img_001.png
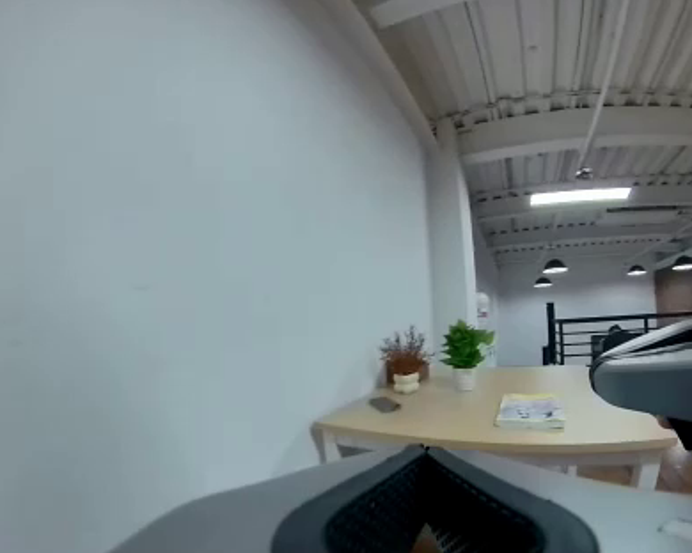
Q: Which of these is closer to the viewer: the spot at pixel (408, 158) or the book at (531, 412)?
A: book at (531, 412)
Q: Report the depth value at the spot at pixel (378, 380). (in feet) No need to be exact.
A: 4
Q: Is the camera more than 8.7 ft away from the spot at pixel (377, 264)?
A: no
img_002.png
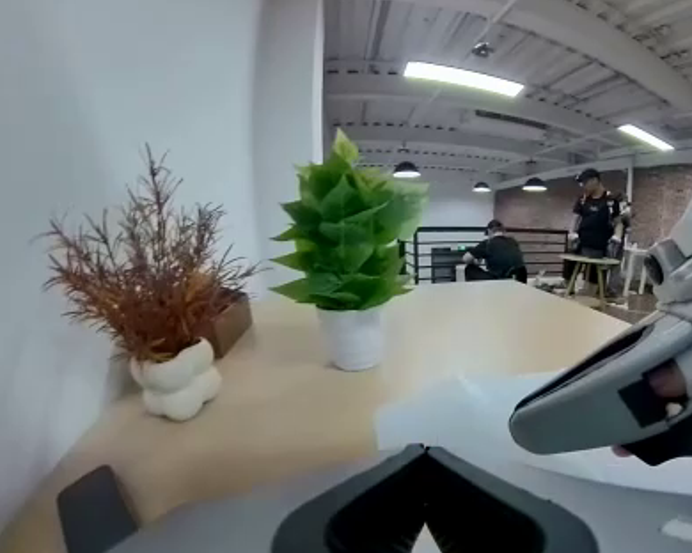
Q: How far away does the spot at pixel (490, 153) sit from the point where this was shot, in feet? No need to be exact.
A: 15
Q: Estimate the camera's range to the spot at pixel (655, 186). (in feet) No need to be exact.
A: 8
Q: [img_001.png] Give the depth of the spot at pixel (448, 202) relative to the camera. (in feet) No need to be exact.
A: 7
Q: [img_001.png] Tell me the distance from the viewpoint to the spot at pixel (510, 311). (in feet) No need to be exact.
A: 16
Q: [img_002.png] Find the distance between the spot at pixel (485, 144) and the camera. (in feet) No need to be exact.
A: 15
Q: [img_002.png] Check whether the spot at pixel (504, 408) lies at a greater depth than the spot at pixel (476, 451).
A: yes
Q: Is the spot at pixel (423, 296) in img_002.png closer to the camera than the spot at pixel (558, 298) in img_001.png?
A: yes
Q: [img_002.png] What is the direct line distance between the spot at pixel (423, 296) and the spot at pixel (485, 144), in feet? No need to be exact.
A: 17
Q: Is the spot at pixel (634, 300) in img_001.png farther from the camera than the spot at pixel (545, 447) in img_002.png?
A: yes
